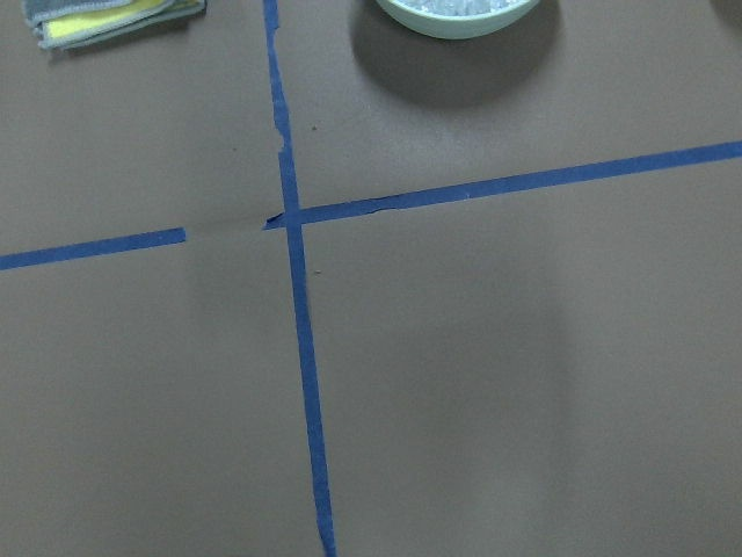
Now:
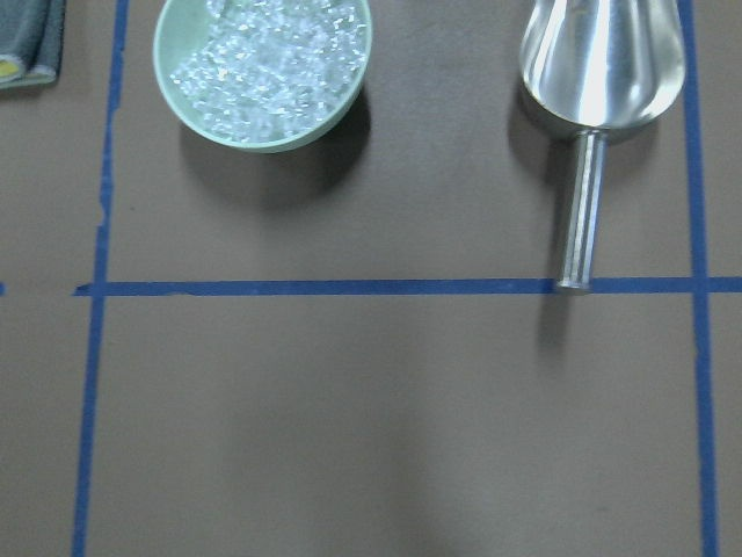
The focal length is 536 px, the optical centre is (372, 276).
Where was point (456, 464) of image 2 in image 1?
[723, 338]
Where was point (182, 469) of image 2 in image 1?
[421, 393]
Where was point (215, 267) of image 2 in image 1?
[417, 175]
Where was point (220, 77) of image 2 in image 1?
out of view
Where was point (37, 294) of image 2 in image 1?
[224, 235]
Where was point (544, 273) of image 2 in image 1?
out of view
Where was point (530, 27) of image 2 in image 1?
out of view
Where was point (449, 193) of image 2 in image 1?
[659, 59]
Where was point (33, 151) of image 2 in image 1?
[191, 86]
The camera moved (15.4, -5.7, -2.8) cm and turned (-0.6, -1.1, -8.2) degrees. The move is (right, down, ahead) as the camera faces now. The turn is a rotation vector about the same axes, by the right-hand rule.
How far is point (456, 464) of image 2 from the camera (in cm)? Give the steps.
In image 1: (723, 338)
Lens distortion: small
Corrected for the turn = (723, 338) rotated by (0.6, 1.1, 8.2) degrees = (725, 384)
Shift in x = 725 - 456 = 269 px
Pixels from centre = 725 - 372 = 353 px
Depth = (focal length * move right - pixels from centre * move ahead) / shift = (536 * 15.4 - 353 * (-2.8)) / 269 = (8254.4 - (-988.4)) / 269 = 9242.8 / 269 = 34.4 cm
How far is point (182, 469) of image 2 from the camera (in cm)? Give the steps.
In image 1: (421, 393)
Lens distortion: small
Corrected for the turn = (421, 393) rotated by (0.6, 1.1, 8.2) degrees = (414, 394)
Shift in x = 414 - 182 = 232 px
Pixels from centre = 414 - 372 = 42 px
Depth = (focal length * move right - pixels from centre * move ahead) / shift = (536 * 15.4 - 42 * (-2.8)) / 232 = (8254.4 - (-117.6)) / 232 = 8372 / 232 = 36.1 cm
